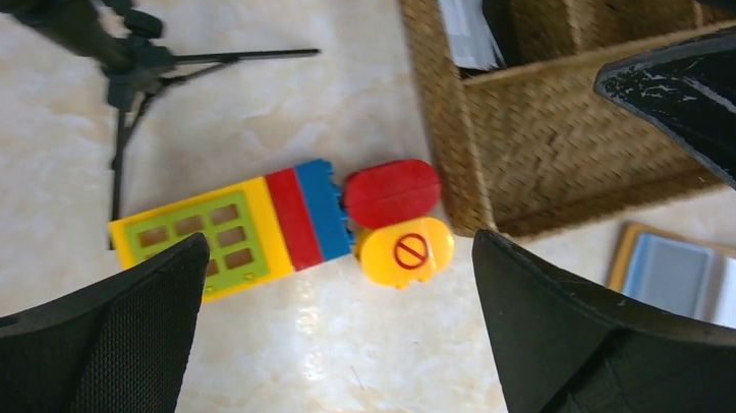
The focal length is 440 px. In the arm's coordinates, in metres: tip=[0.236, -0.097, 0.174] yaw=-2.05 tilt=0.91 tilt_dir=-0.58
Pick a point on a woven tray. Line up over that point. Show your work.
Woven tray: pixel (550, 161)
Spot straight below the gripper: (315, 220)
Error right in the picture ≈ 0.178 m
Error up in the picture ≈ 0.043 m
Picture right, in the arm's axes = (cos(yaw), sin(yaw)) = (cos(-2.05), sin(-2.05)) = (-0.461, -0.887)
Picture up, in the arm's axes = (-sin(yaw), cos(yaw)) = (0.887, -0.461)
Move = error right × picture right + error up × picture up = 0.178 × (-0.461, -0.887) + 0.043 × (0.887, -0.461) = (-0.044, -0.178) m
Target = tip + move = (0.236, -0.097) + (-0.044, -0.178) = (0.192, -0.275) m
Distance to move = √((-0.044)² + (-0.178)²) = 0.183 m
Lined up before the move (within 0.02 m)? 0.183 ≥ 0.02, so no
